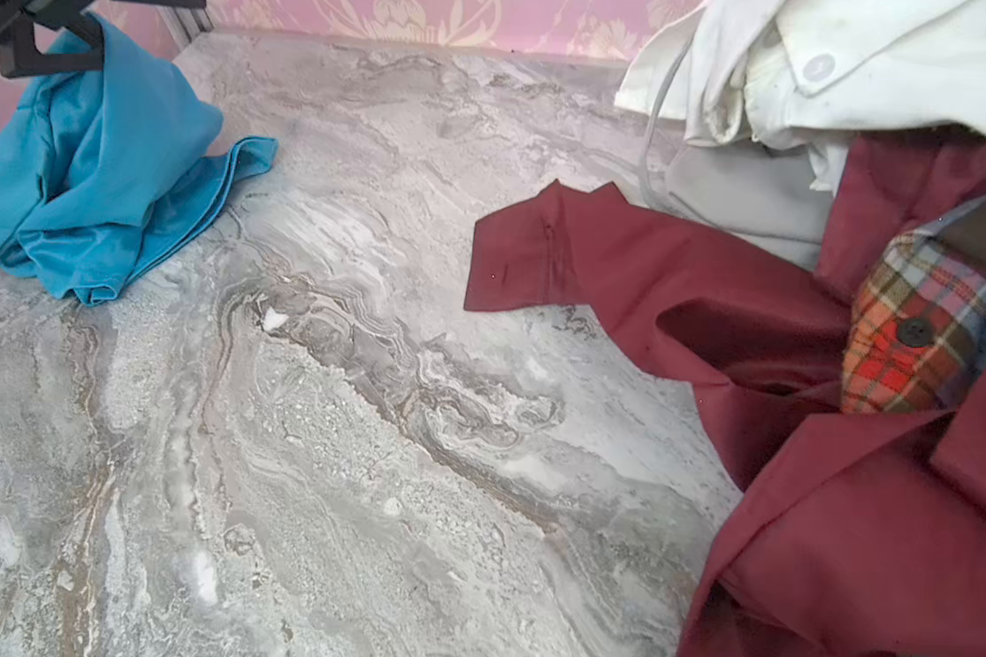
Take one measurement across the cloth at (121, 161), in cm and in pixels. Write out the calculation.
Physical size ≈ 19.6 cm
Opposite edges: (36, 277), (184, 79)
Size in the image = √((184 − 36)² + (277 − 79)²) = 247 px
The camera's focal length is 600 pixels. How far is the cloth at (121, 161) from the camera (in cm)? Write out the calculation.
Depth = focal length × physical size ÷ size in the image = 600 × 19.6 ÷ 247 = 47.6 cm
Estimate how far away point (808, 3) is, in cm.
25.3
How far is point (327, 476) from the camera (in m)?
0.356
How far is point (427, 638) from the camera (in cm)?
29.4
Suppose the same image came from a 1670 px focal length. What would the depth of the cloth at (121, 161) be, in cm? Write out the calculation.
Depth = focal length × physical size ÷ size in the image = 1670 × 19.6 ÷ 247 = 132.5 cm
